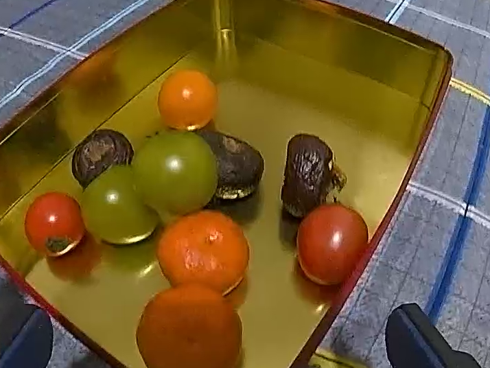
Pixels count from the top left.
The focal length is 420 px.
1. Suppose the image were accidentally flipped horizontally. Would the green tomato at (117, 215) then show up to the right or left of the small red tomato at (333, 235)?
right
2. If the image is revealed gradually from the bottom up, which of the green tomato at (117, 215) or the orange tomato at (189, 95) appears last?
the orange tomato
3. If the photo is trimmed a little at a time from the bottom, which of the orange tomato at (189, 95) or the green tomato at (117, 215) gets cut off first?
the green tomato
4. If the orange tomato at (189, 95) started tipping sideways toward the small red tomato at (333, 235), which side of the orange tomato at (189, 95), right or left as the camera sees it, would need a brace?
right
